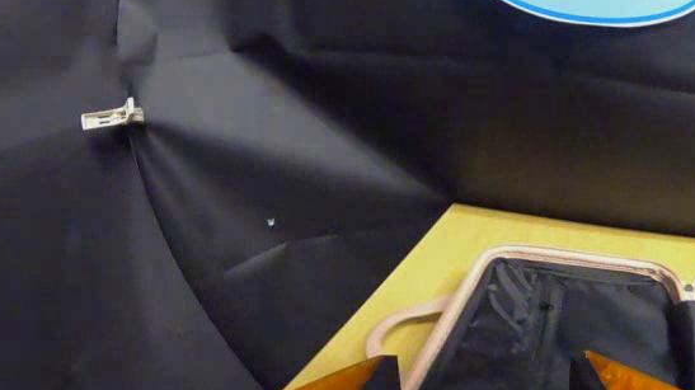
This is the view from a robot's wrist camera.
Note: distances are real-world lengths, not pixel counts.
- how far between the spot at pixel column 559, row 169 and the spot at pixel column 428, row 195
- 23 cm.
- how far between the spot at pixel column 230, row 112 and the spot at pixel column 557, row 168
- 49 cm.
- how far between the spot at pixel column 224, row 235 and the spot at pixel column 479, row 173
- 43 cm.
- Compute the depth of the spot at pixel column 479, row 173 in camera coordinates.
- 58 cm.
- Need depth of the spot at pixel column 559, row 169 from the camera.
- 50 cm.
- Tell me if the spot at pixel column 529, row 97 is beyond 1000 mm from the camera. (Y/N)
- N.
